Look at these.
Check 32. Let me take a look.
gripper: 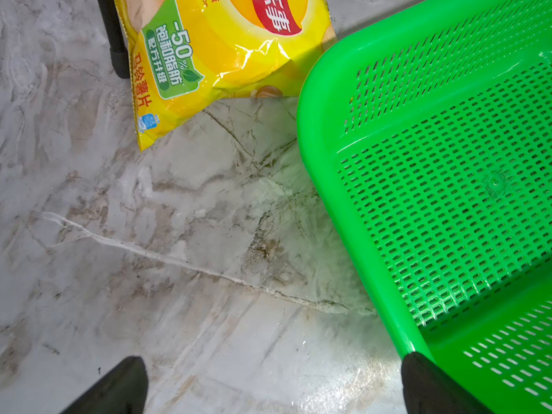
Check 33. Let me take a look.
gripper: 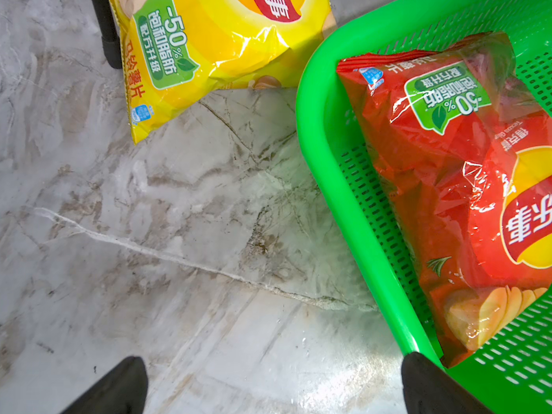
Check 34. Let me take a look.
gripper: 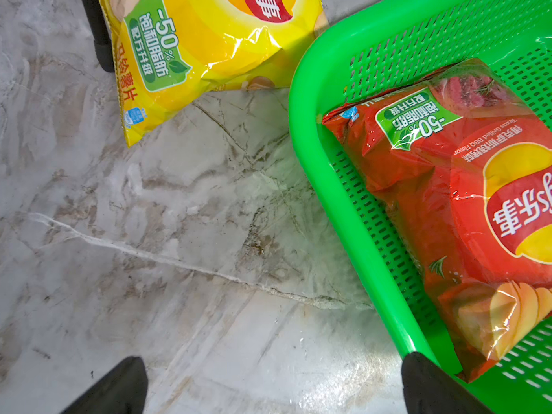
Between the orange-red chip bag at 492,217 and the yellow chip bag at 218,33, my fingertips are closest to the orange-red chip bag.
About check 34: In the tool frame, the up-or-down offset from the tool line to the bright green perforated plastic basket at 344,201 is 3 cm up.
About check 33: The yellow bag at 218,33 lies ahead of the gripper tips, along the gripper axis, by 16 cm.
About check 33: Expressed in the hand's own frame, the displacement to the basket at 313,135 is 2 cm right, 6 cm up and 10 cm forward.
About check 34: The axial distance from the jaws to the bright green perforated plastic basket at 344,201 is 8 cm.
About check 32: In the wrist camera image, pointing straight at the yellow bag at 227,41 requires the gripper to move up.
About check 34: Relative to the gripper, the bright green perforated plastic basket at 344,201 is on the right.
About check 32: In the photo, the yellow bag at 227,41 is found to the left of the gripper.
